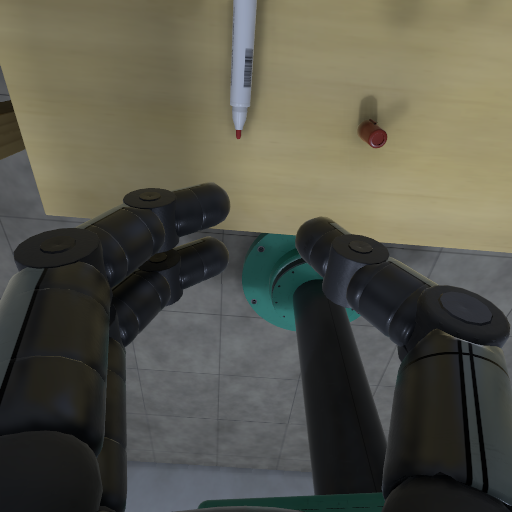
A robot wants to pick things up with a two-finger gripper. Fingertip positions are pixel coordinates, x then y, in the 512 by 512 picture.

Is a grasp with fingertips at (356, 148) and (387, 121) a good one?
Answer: Yes

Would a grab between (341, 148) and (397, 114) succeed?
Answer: Yes

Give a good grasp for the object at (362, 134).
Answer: [[352, 150], [386, 109]]

